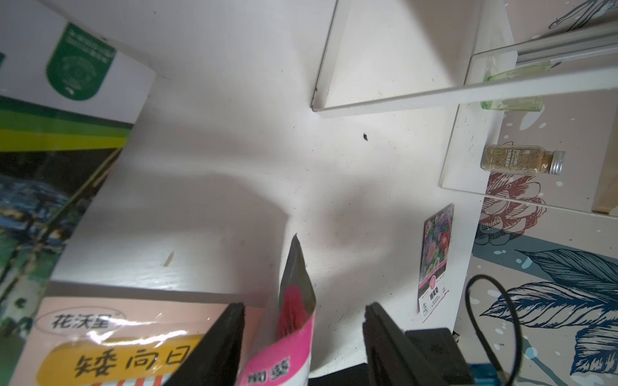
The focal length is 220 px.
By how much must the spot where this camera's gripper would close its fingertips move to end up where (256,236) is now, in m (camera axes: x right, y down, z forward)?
(-0.035, -0.019, 0.059)

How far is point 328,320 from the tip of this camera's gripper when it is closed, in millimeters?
149

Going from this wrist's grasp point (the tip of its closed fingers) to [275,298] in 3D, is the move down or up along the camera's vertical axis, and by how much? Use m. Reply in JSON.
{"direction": "down", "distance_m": 0.032}

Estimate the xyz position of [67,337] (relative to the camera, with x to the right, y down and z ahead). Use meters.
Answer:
(-0.110, 0.065, 0.100)

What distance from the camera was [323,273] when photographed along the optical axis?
8.07 inches

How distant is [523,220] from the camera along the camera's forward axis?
544mm

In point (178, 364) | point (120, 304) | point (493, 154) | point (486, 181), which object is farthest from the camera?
point (486, 181)

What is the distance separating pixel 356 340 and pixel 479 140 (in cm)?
43.7

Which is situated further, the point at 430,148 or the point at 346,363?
the point at 430,148

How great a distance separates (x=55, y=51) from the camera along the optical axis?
0.275 ft

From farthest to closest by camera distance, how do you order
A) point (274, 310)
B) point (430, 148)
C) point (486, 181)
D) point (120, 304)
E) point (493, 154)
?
1. point (486, 181)
2. point (493, 154)
3. point (430, 148)
4. point (274, 310)
5. point (120, 304)

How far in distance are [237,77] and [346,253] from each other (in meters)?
0.175

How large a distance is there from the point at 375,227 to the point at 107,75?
0.796 ft

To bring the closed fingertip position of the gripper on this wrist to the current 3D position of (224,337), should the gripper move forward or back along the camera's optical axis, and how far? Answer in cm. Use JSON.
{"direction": "back", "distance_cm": 2.2}

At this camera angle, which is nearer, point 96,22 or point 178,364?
point 96,22

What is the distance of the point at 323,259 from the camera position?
20.1cm

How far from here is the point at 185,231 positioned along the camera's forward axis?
125 mm

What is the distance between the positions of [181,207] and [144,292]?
1.82 inches

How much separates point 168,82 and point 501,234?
76.8 centimetres

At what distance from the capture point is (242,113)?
0.133 metres

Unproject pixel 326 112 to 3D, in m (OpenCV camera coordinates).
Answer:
(0.015, -0.052, 0.157)

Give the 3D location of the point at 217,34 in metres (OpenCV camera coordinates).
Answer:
(-0.048, -0.079, 0.118)

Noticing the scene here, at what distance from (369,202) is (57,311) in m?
0.228

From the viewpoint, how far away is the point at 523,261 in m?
0.538

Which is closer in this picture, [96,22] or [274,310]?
[96,22]

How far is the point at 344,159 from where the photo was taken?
0.197m

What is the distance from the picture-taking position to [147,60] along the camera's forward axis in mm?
102
